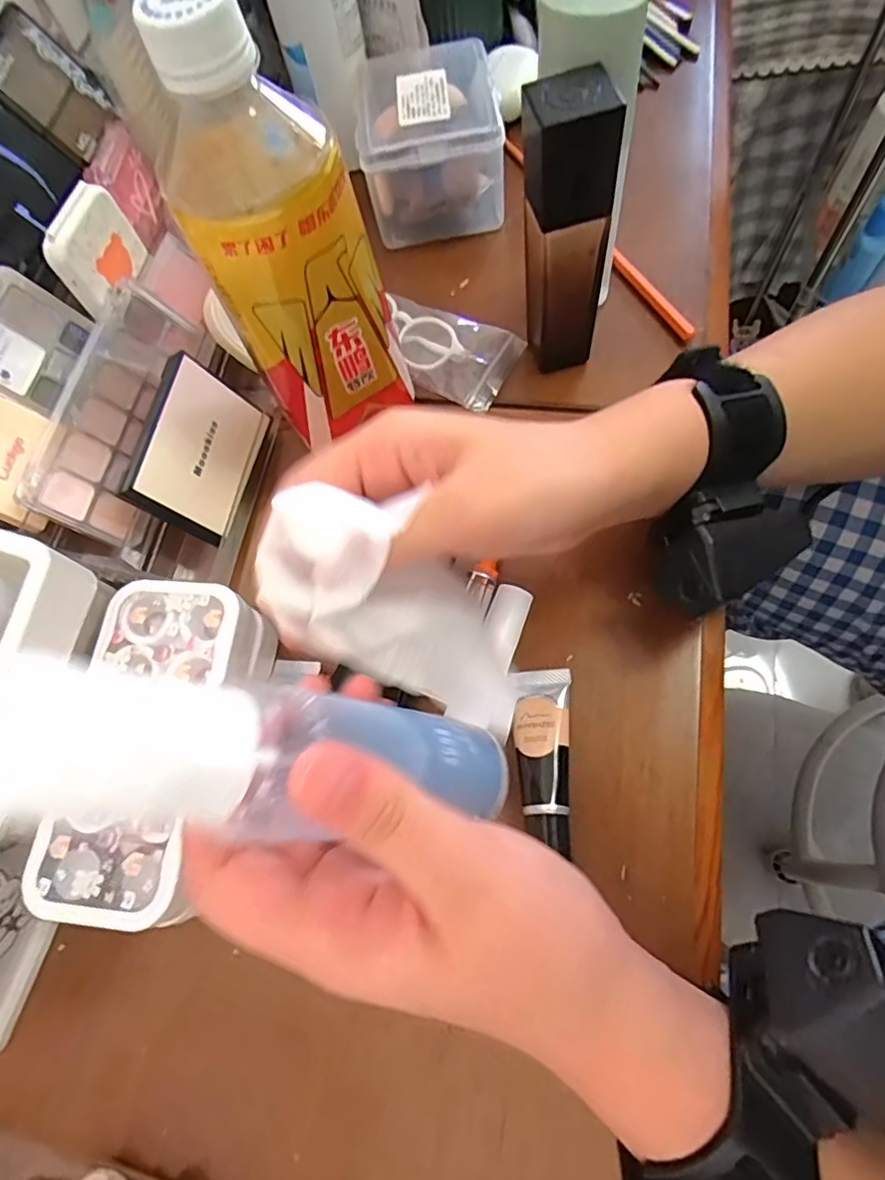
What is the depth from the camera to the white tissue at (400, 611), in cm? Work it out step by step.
Edges: (256, 551), (508, 665)
Actual size parallel to the image plane ≈ 9.5 cm
Apparent size = √((508 - 256)² + (665 - 551)²) = 277 px
Focal length ≈ 590 px
Distance from the camera = focal length · actual size / apparent size = 590 · 9.5 / 277 = 20.2 cm
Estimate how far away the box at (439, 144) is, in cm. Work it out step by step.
Edges: (431, 45), (430, 243)
Actual size parallel to the image plane ≈ 12.7 cm
Apparent size = √((431 - 430)² + (243 - 45)²) = 198 px
Distance from the camera = focal length · actual size / apparent size = 590 · 12.7 / 198 = 37.8 cm
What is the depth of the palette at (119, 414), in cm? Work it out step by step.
Edges: (167, 308), (73, 530)
Actual size parallel to the image plane ≈ 12.2 cm
Apparent size = √((167 - 73)² + (530 - 308)²) = 241 px
Distance from the camera = focal length · actual size / apparent size = 590 · 12.2 / 241 = 29.9 cm
